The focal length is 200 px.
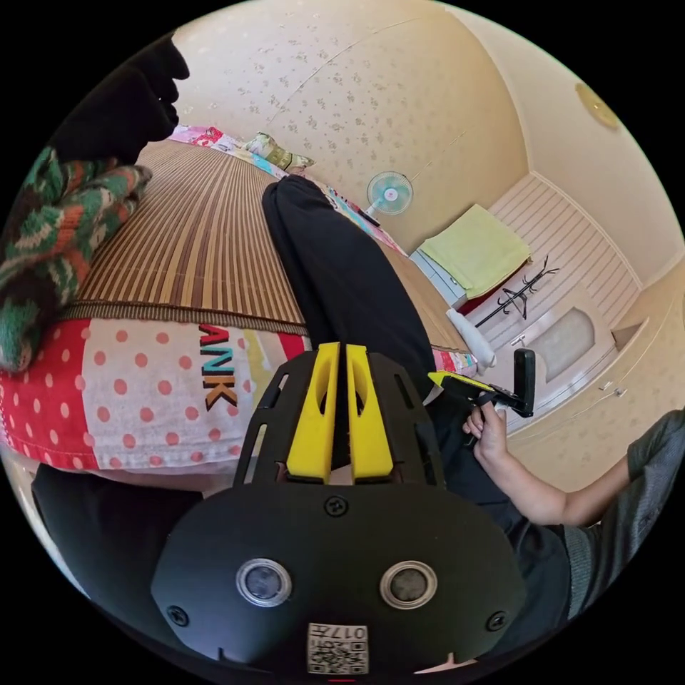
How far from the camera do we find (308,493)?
5.0cm

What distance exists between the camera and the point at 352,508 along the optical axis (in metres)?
0.047

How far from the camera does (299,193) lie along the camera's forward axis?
2.346 ft

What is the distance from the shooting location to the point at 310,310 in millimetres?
319

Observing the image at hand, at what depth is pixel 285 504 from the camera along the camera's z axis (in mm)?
47

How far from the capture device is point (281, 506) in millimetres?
46

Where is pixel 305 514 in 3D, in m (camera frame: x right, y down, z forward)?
(-0.011, 0.046, 0.045)

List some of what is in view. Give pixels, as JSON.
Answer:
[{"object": "black pants", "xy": [342, 278]}]

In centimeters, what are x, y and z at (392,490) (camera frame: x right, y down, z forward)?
(1.4, 4.1, 5.1)

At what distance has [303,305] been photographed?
1.050 ft

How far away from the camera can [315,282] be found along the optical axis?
0.342 m
